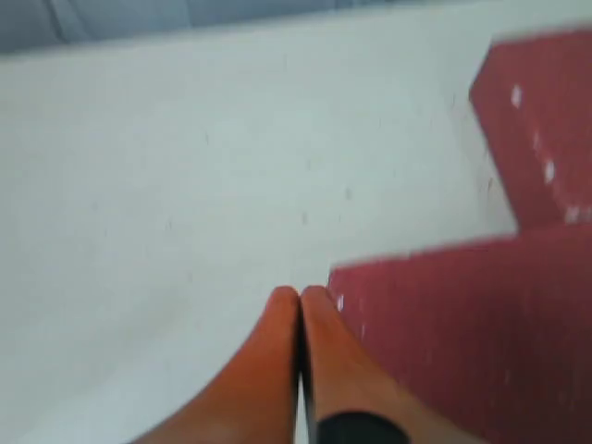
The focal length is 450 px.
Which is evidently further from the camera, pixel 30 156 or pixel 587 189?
pixel 30 156

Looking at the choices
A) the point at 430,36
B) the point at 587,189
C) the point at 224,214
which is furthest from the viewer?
the point at 430,36

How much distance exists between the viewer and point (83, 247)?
28.2cm

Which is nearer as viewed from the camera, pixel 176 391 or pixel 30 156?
pixel 176 391

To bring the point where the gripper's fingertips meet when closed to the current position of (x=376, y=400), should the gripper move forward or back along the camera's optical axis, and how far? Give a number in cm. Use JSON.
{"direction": "back", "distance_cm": 5.1}

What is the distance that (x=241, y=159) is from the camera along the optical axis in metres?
0.31

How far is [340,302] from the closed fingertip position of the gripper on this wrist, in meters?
0.09

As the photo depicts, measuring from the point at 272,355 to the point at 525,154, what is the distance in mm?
245

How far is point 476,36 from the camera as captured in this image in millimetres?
350

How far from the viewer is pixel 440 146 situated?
0.32 m

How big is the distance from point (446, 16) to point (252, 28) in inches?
5.89

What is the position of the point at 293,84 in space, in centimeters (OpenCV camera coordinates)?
(-0.1, -8.5, 33.0)

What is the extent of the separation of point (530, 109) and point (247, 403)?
0.27 metres

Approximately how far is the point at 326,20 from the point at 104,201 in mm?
209

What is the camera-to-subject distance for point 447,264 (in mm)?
216

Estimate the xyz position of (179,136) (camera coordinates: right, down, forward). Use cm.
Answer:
(-7.8, -4.5, 31.3)

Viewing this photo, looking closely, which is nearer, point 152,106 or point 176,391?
point 176,391

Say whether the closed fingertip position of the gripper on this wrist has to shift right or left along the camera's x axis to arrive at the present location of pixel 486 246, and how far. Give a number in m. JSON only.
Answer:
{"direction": "right", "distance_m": 0.091}

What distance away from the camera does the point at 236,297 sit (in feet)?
0.90

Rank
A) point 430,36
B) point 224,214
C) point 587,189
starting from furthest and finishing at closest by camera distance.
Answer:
point 430,36, point 224,214, point 587,189

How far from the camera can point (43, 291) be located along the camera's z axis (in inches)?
10.69

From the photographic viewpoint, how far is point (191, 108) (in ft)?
1.05

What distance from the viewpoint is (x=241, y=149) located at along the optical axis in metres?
0.31

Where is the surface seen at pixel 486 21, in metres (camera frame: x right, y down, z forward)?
(0.148, -0.139, 0.356)

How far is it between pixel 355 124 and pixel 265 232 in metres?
0.10

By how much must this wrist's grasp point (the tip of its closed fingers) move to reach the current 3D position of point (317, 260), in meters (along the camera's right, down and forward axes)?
(0.013, 0.005, 0.163)

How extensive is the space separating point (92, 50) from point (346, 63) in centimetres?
18.7
